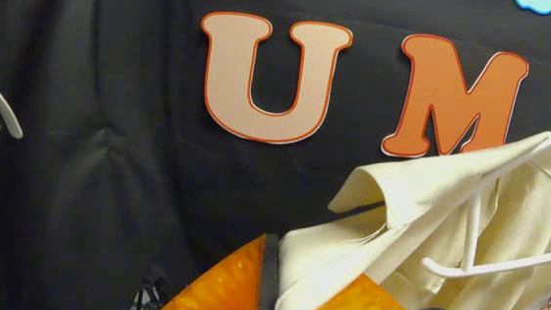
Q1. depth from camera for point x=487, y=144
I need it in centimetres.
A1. Looks like 65.4 cm.

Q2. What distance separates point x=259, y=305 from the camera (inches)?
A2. Its depth is about 4.0 in.

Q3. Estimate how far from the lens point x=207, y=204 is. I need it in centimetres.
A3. Roughly 84.3 cm.

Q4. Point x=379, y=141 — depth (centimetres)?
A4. The depth is 69.2 cm.

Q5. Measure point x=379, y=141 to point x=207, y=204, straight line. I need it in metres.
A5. Straight line: 0.485 m.

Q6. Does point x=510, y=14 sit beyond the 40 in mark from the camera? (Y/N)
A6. N

